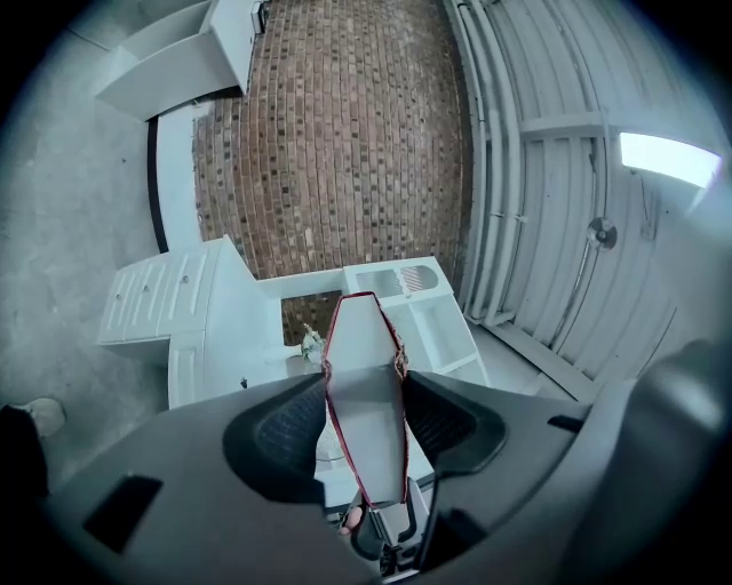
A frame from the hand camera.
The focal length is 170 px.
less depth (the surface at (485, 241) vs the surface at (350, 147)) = the surface at (350, 147)
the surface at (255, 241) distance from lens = 106.5 centimetres
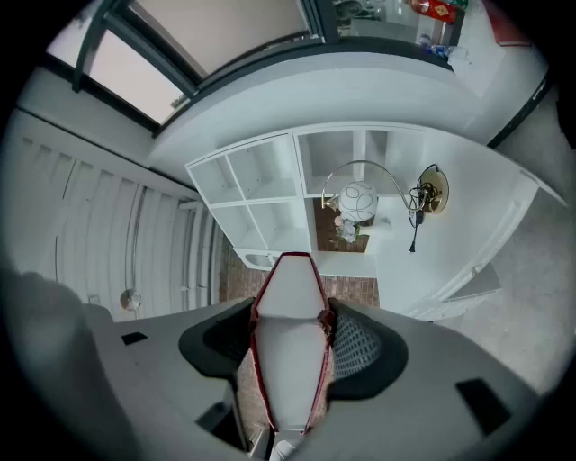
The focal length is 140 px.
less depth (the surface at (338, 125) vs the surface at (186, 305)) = the surface at (338, 125)
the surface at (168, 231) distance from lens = 137.8 centimetres
